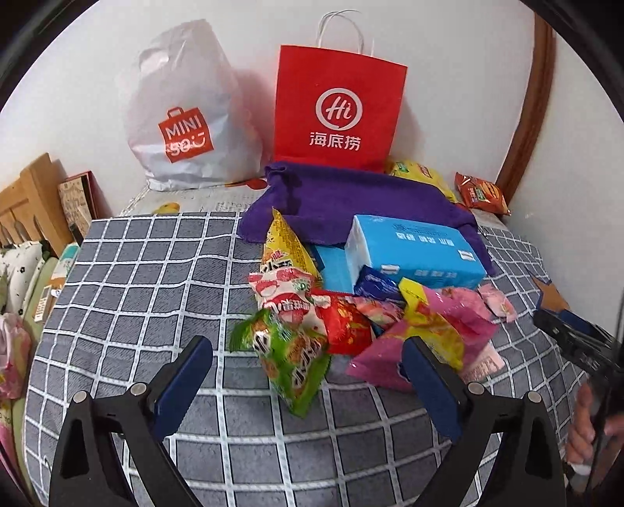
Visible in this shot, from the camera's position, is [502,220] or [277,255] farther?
[502,220]

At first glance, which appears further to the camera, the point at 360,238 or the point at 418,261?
the point at 360,238

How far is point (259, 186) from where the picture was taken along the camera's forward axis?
1.397ft

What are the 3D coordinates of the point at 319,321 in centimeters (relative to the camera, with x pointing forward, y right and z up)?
(21.0, 1.1, -4.4)

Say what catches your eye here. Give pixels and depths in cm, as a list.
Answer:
- green snack packet [291,361]: 15.5 cm
- white plastic bag [183,117]: 30.0 cm
- red paper bag [335,113]: 36.5 cm
- blue tissue box [413,252]: 22.7 cm
- purple towel [351,195]: 42.3 cm
- grey checked blanket [156,281]: 23.6 cm

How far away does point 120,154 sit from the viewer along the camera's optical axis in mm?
439

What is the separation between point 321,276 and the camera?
0.26 m

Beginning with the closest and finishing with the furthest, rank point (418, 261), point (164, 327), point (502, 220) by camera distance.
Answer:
1. point (164, 327)
2. point (418, 261)
3. point (502, 220)

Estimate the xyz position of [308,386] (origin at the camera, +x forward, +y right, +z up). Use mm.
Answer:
(167, 1, -87)

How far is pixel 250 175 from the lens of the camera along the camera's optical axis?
1.427ft

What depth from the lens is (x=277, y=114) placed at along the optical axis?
36.1 cm

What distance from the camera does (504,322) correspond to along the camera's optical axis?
0.24 metres

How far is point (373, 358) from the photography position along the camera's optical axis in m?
0.18

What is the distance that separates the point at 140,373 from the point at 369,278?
0.22 m

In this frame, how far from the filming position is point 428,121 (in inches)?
17.78

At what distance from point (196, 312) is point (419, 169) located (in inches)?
21.41

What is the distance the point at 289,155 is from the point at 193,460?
1.554 ft

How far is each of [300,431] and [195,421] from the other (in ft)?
0.26
